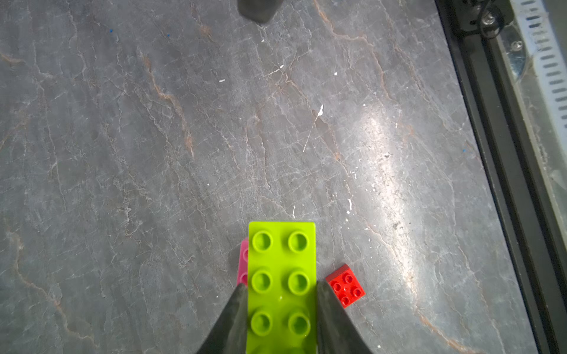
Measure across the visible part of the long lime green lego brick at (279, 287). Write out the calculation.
Physical size ≈ 3.0 cm
Endpoints: (248, 287), (315, 287)
Size in pixels = 315 - 248 = 67 px
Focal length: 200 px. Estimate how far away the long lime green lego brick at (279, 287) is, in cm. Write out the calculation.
Distance = focal length × physical size / size in pixels = 200 × 3.0 / 67 = 9.0 cm
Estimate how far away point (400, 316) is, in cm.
23.9
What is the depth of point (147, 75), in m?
0.300
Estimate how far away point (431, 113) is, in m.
0.265
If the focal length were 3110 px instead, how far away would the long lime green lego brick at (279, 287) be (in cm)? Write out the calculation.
Distance = focal length × physical size / size in pixels = 3110 × 3.0 / 67 = 139.3 cm
